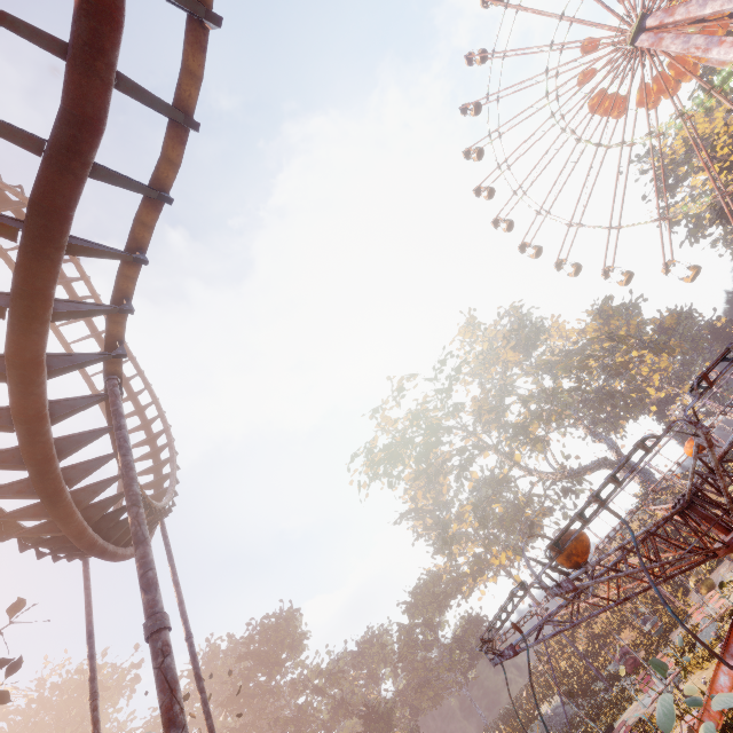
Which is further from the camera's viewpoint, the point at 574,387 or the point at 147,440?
the point at 574,387

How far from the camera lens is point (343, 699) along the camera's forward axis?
43719 millimetres

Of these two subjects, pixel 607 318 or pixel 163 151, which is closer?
pixel 163 151

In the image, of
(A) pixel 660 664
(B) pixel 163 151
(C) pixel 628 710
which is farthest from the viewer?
(C) pixel 628 710

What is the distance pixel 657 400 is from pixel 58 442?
75085mm

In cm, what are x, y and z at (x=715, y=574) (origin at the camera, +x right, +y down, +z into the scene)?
(2140, 1275, 2248)

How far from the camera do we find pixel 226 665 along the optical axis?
62.4 m

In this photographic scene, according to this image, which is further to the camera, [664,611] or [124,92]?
[664,611]

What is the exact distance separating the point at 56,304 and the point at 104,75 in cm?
262

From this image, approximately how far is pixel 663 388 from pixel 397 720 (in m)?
63.0

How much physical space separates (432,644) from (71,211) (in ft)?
220

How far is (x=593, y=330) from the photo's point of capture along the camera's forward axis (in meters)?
62.6

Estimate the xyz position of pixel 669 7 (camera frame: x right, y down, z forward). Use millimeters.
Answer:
(25210, -29880, 30500)

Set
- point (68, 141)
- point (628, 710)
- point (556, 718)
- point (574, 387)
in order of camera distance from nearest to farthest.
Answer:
1. point (68, 141)
2. point (628, 710)
3. point (556, 718)
4. point (574, 387)

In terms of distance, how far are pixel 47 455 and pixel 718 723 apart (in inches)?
513

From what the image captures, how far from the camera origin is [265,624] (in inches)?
2090

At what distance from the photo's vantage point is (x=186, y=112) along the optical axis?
4633mm

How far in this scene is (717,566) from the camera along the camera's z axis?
2317 cm

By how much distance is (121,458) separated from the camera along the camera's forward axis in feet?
15.1

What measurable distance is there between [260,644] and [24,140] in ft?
224

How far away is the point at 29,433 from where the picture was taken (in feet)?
15.7

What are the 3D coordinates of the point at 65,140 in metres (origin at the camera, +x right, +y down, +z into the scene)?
(-2.80, -2.11, 3.42)

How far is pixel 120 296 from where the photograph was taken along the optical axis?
5305 millimetres
